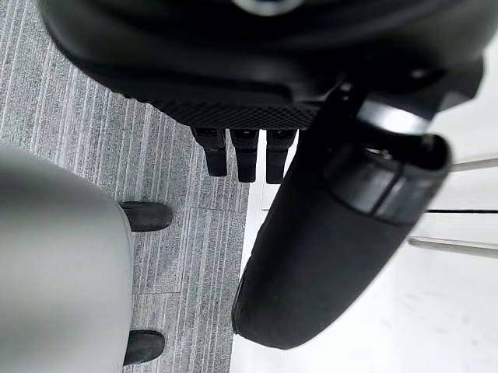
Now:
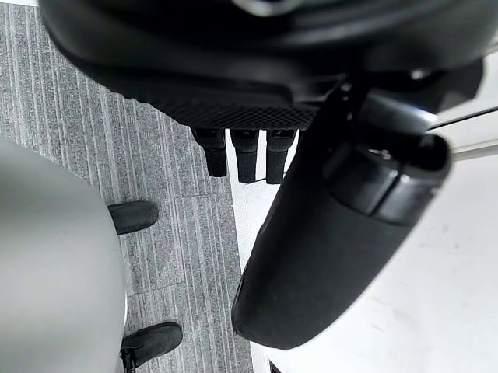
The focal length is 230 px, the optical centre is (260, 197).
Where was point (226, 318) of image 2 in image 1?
[210, 341]
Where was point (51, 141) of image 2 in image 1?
[92, 130]
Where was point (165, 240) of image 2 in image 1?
[171, 246]
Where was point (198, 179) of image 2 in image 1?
[218, 193]
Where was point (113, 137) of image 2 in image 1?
[149, 139]
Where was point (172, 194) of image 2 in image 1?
[189, 203]
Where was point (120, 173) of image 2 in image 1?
[147, 173]
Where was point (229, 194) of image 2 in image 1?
[244, 215]
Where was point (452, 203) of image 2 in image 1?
[481, 299]
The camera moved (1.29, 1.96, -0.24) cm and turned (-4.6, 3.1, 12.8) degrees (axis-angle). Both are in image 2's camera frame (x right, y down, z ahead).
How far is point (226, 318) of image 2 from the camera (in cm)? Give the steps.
Match in image 1: (210, 341)
Lens distortion: small
With the camera's turn undone = (210, 341) rotated by (4.6, -3.1, -12.8) degrees = (230, 326)
Disparity in y = 326 - 318 = 8 px, too small to triangulate
Estimated depth ≈ 61.6 cm
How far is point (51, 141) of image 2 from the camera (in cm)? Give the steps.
Match in image 1: (92, 130)
Lens distortion: small
With the camera's turn undone = (92, 130) rotated by (4.6, -3.1, -12.8) degrees = (55, 150)
Disparity in y = 150 - 141 = 9 px, too small to triangulate
Estimated depth ≈ 48.2 cm
